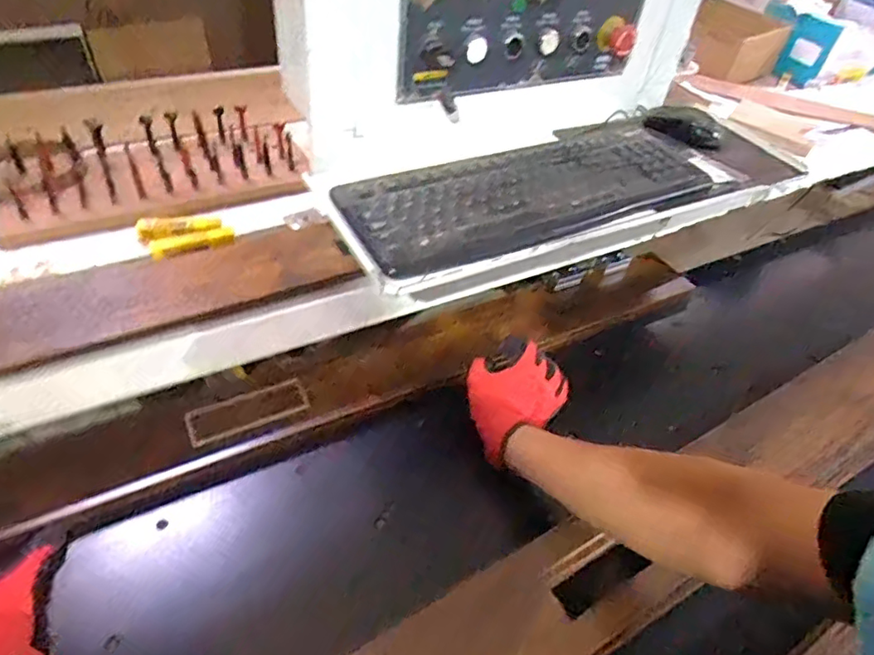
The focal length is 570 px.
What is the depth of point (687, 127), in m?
0.781
